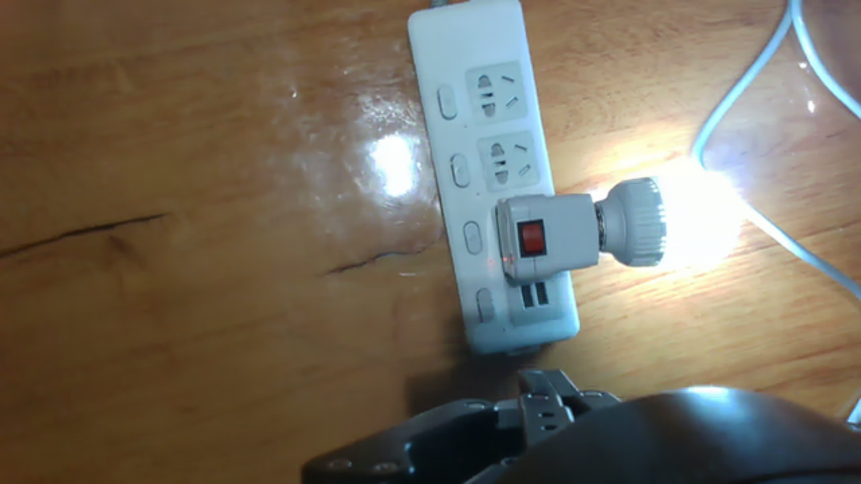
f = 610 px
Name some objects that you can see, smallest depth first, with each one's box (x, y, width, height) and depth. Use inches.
- white power strip: [409, 0, 171, 354]; 14.4 in
- lit light bulb: [655, 169, 88, 99]; 16.0 in

